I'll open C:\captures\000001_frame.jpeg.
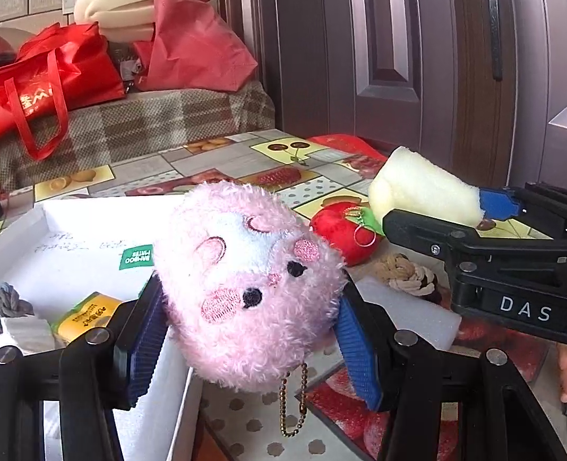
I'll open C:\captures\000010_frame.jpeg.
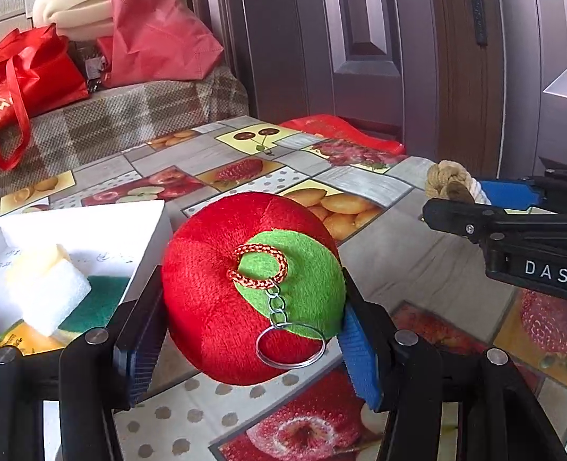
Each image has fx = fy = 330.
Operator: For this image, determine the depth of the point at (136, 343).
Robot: about 7.3 cm
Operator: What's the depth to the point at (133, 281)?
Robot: about 20.3 cm
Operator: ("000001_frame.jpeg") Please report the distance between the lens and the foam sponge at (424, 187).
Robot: about 17.0 cm
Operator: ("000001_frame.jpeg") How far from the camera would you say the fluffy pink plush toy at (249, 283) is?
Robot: about 8.9 cm
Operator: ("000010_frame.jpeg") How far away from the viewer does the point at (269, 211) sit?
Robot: about 10.3 cm
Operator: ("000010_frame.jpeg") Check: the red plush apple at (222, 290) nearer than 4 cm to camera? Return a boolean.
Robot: false
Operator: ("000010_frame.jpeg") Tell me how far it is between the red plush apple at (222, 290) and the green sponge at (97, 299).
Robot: about 15.9 cm
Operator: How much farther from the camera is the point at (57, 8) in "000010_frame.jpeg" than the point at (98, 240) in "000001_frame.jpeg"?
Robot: 17.0 cm
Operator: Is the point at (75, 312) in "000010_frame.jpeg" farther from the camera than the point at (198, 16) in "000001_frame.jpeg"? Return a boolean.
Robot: false
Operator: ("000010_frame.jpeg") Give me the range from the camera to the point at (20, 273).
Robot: about 23.6 cm
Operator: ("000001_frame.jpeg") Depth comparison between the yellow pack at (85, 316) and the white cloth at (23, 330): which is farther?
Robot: the yellow pack
